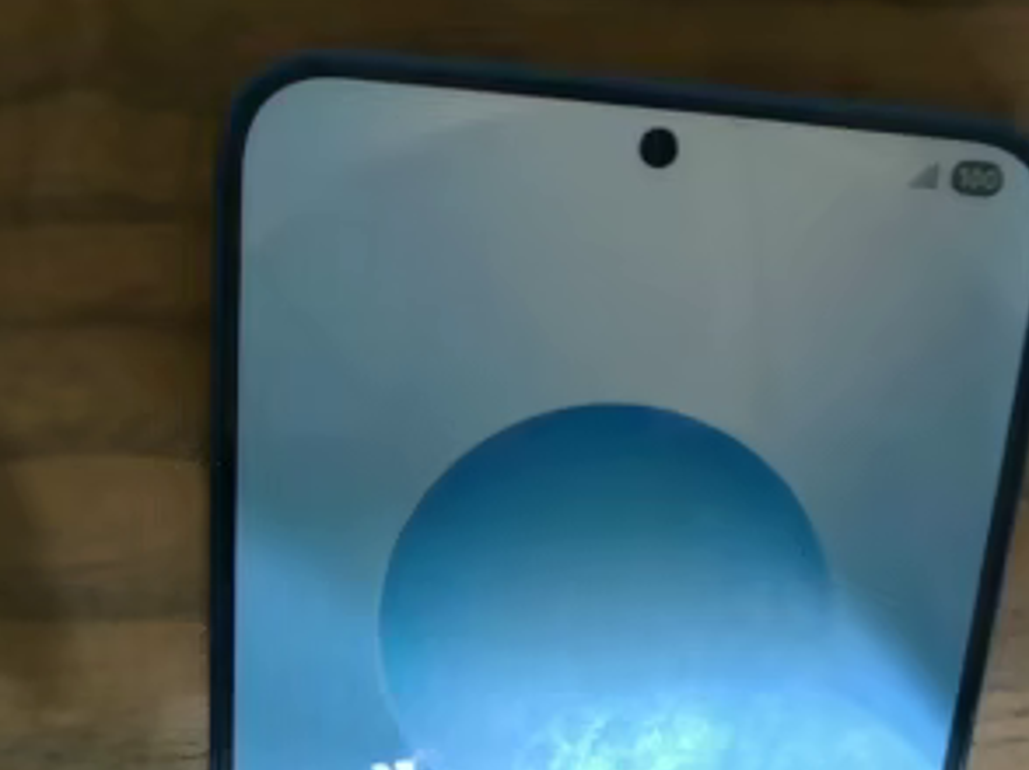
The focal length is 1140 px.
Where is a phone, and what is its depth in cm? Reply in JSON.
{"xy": [631, 316], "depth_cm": 10.2}
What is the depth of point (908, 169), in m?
0.102
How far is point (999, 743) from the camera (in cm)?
12.5
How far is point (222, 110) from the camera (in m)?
0.103
